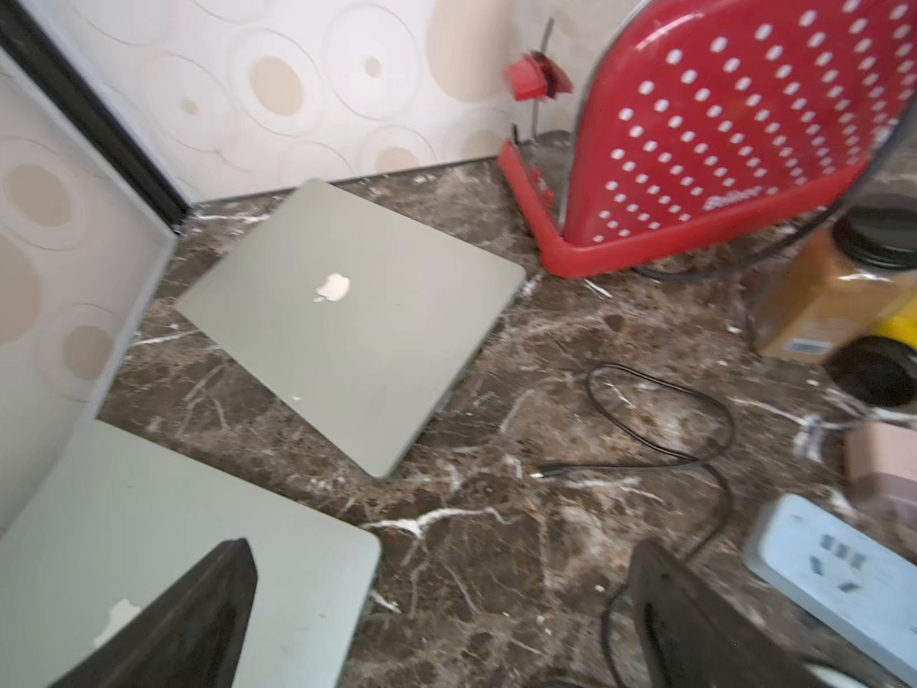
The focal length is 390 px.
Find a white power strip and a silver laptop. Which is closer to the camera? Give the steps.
White power strip: at (886, 605), depth: about 18.6 cm
Silver laptop: at (352, 304), depth: about 36.2 cm
Compare the depths: 18.6 < 36.2
Closer: white power strip
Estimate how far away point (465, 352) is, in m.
0.315
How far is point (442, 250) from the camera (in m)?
0.376
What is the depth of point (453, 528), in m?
0.263
